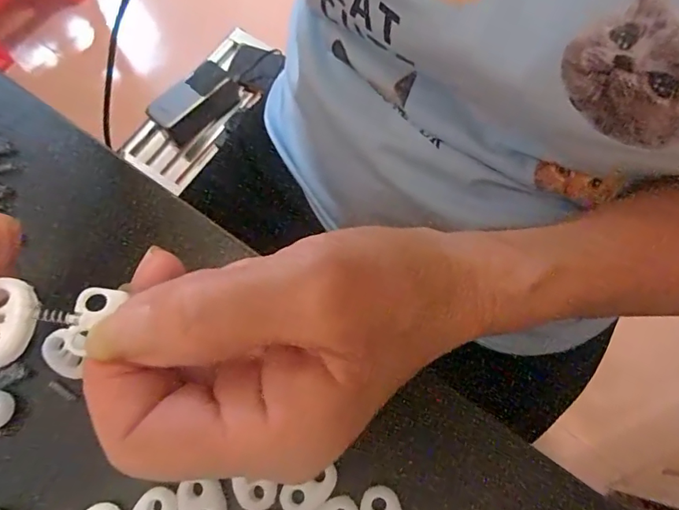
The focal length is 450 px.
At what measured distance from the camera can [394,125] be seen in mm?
250

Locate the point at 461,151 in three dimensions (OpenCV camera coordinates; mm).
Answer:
(67, -55, 239)

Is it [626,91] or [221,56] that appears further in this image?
[221,56]

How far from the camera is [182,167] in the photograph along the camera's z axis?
2.487 ft

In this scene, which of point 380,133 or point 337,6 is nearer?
point 337,6

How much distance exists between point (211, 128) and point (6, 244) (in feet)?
2.183

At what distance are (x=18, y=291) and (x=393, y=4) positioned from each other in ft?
0.543

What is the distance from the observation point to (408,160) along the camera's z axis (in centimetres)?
25.2

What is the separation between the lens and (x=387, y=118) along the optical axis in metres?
0.253

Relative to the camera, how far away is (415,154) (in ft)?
0.818

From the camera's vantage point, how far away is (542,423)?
1.181 feet

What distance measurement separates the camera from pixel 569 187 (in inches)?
8.71

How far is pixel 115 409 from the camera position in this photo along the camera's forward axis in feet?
0.385

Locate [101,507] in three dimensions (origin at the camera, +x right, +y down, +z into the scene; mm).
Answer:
(-84, 92, 172)

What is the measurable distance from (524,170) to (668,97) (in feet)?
0.297

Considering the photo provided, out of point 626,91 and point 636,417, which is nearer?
point 626,91

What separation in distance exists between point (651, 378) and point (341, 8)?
117.7cm

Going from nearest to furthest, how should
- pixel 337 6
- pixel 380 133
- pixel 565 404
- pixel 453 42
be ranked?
pixel 453 42 < pixel 337 6 < pixel 380 133 < pixel 565 404

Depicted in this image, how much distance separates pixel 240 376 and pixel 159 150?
0.721 m

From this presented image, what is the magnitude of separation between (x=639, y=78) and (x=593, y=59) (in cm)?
1.6

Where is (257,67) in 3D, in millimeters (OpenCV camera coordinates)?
(-122, -295, 758)

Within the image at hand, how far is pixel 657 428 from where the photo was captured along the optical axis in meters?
0.912

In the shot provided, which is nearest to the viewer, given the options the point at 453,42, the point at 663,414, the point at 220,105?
the point at 453,42
